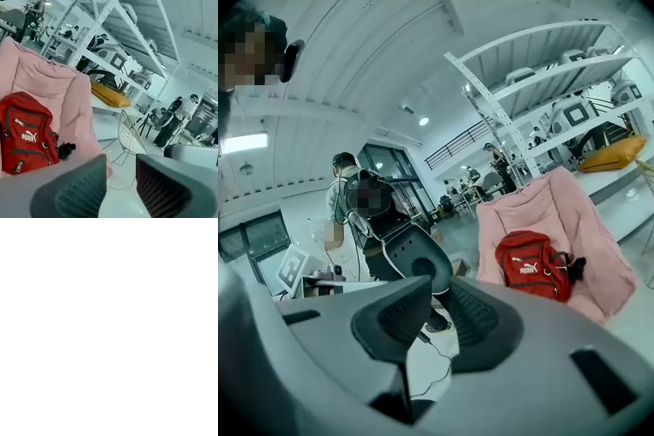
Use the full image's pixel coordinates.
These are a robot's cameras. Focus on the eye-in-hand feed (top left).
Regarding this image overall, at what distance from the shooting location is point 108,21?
3.937 feet

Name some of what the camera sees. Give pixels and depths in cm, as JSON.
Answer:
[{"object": "chair", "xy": [57, 84], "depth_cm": 79.8}, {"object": "backpack", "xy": [26, 134], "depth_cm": 53.6}]

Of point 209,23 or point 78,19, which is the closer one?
point 209,23

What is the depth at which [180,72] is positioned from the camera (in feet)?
14.10

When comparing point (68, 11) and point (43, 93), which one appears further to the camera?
point (68, 11)

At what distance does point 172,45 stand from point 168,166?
2046 mm

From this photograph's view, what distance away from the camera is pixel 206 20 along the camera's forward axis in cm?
178.9

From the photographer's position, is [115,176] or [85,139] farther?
[115,176]

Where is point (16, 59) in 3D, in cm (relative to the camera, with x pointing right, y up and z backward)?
(-51.3, 25.2, -61.1)

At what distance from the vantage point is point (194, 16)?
1898 mm

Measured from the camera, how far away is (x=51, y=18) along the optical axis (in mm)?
5081

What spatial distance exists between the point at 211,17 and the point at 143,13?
1543 millimetres

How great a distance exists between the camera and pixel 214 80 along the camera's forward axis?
11.610 ft

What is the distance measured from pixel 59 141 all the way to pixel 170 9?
3113mm

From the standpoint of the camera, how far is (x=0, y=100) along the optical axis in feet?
1.63

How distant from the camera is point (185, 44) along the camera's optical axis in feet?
9.97

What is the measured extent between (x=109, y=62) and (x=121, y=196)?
140.5cm

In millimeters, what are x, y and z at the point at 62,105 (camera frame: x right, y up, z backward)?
(-311, 22, -860)
